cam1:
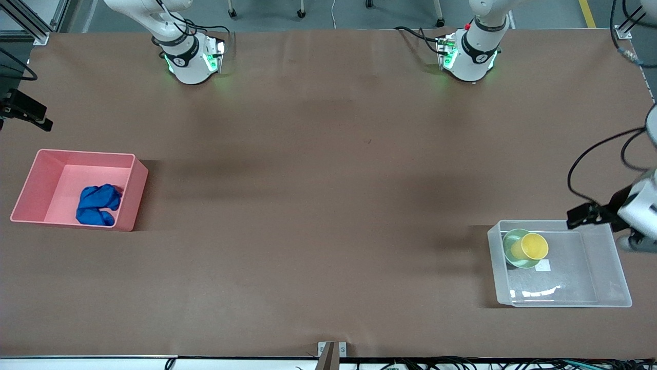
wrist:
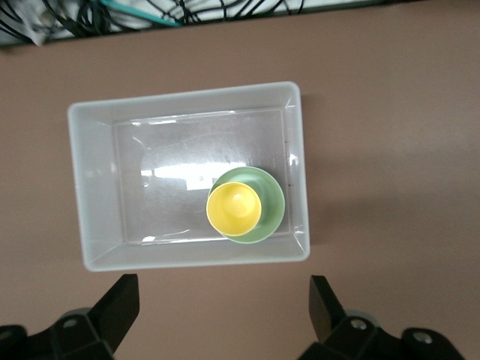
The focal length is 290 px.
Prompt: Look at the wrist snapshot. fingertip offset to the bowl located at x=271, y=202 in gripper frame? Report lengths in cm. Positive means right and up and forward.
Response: 5.5, 0.7, 28.3

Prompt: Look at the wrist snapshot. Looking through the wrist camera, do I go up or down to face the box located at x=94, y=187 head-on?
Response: up

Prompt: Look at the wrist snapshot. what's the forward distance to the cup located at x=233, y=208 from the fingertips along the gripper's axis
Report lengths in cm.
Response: 26.0

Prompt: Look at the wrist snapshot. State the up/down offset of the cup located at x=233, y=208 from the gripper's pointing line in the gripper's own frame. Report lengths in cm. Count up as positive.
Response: 0.2

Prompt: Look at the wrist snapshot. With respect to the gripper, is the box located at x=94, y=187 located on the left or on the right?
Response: left

